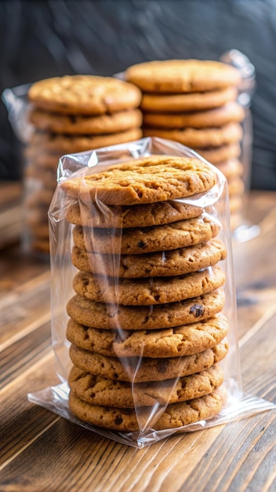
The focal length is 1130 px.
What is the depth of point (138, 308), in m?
0.507
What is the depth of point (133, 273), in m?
0.501
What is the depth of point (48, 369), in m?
0.596
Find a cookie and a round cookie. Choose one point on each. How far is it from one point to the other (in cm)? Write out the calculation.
Cookie: pixel (146, 364), depth ≈ 50.8 cm
Round cookie: pixel (153, 339), depth ≈ 50.3 cm
Gap across the image ≈ 1.2 cm
Depth gap = 50.8 − 50.3 = 0.5 cm
Total distance = √(gap across the image² + depth gap²) = √(1.2² + 0.5²) = 1.3 cm
